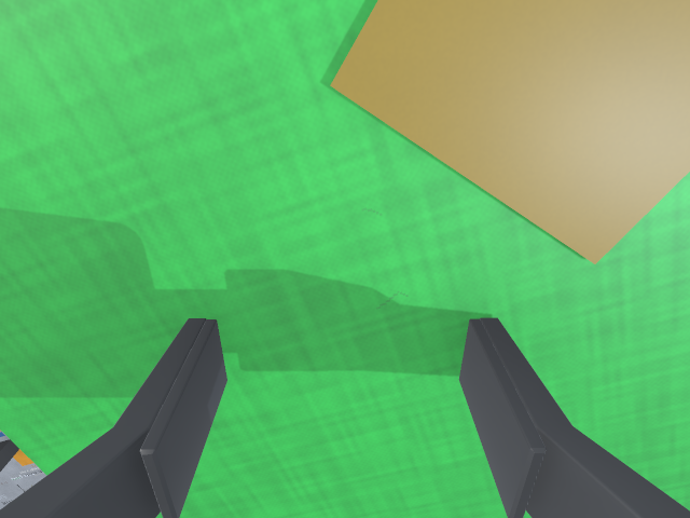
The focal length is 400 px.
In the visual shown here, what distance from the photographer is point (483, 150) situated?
71mm

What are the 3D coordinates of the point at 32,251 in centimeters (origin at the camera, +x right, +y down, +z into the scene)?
(-6.4, -0.1, 8.2)

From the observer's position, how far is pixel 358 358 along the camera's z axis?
9.4 centimetres

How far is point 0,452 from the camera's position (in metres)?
1.163

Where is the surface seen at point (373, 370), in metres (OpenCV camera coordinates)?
(0.007, 0.027, 0.096)

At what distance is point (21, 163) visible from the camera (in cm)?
7.4

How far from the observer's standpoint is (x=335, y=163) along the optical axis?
2.92 inches

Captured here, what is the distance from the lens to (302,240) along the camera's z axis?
8.1 centimetres

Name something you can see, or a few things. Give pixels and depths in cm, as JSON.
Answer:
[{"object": "tile", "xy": [538, 101], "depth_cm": 6.7}]

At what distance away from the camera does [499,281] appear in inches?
3.35

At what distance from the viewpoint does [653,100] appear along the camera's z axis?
0.221 feet

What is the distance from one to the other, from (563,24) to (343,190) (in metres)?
0.044
